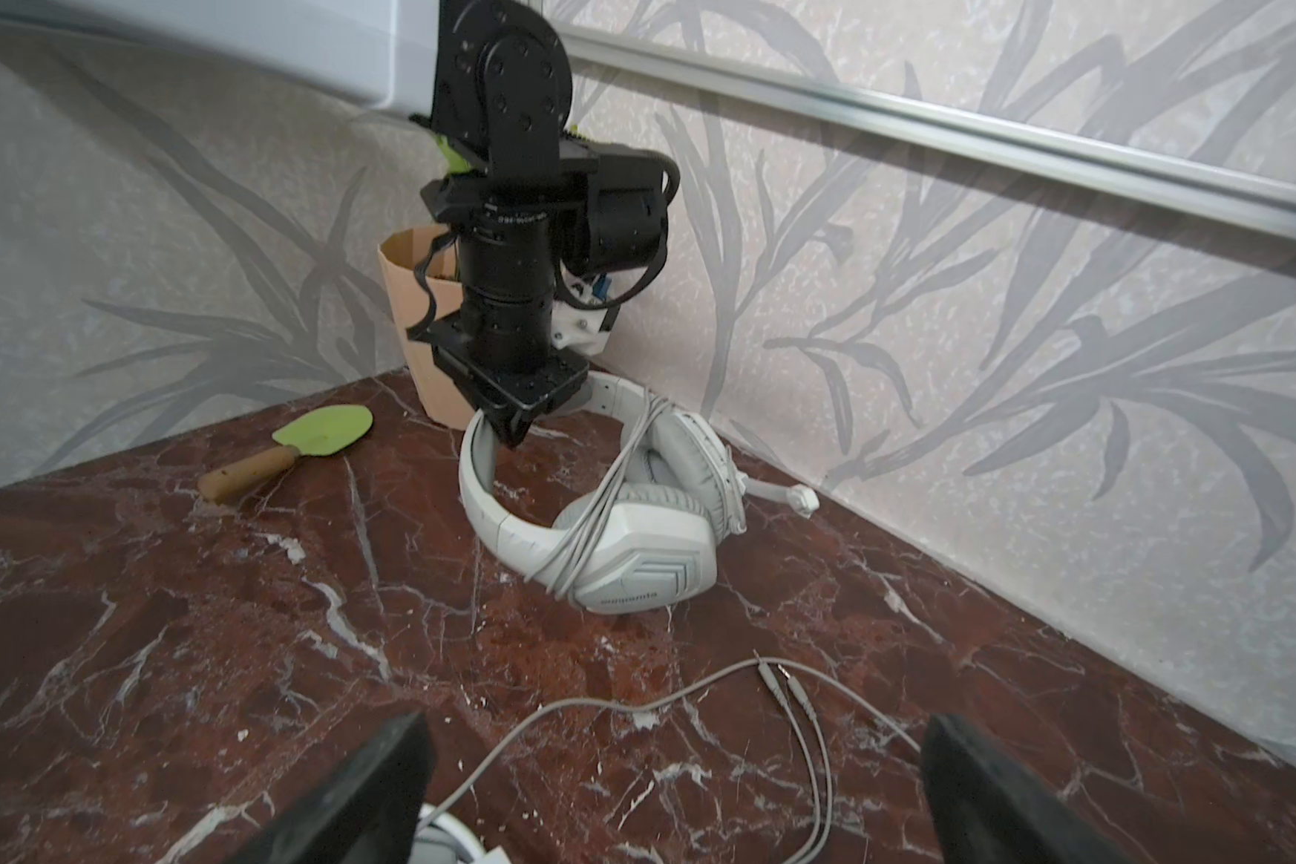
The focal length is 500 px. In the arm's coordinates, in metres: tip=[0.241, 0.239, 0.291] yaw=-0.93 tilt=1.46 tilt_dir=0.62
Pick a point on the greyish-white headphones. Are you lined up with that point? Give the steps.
Greyish-white headphones: pixel (631, 531)
Going straight down, the gripper lands: below the image
Error right in the image ≈ -0.005 m
Error up in the image ≈ 0.184 m
Image right, in the arm's axes = (cos(yaw), sin(yaw)) = (cos(-0.93), sin(-0.93)) = (0.598, -0.802)
Image up, in the arm's axes = (-sin(yaw), cos(yaw)) = (0.802, 0.598)
Move = error right × image right + error up × image up = -0.005 × (0.598, -0.802) + 0.184 × (0.802, 0.598) = (0.145, 0.114) m
New position = tip + move = (0.241, 0.239) + (0.145, 0.114) = (0.386, 0.353) m
Length of the move = √(0.145² + 0.114²) = 0.184 m
Lined up (within 0.02 m)? 0.184 ≥ 0.02, so no
